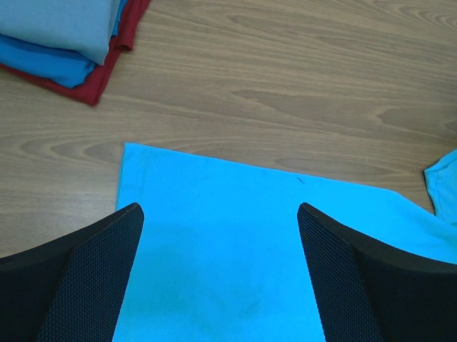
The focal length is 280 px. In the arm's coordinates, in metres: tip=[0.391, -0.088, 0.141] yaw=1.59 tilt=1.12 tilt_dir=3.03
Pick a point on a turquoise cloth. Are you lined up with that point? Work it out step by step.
Turquoise cloth: pixel (441, 174)
Going straight down, the gripper lands at: (190, 223)
Error right in the picture ≈ 0.317 m
Error up in the picture ≈ 0.064 m
Picture right, in the arm's axes = (cos(yaw), sin(yaw)) = (cos(1.59), sin(1.59)) = (-0.019, 1.000)
Picture up, in the arm's axes = (-sin(yaw), cos(yaw)) = (-1.000, -0.019)
Move = error right × picture right + error up × picture up = 0.317 × (-0.019, 1.000) + 0.064 × (-1.000, -0.019) = (-0.070, 0.316) m
Goal = tip + move = (0.391, -0.088) + (-0.070, 0.316) = (0.321, 0.228) m
Distance to move = √((-0.070)² + 0.316²) = 0.324 m
Lined up (within 0.02 m)? 0.324 ≥ 0.02, so no
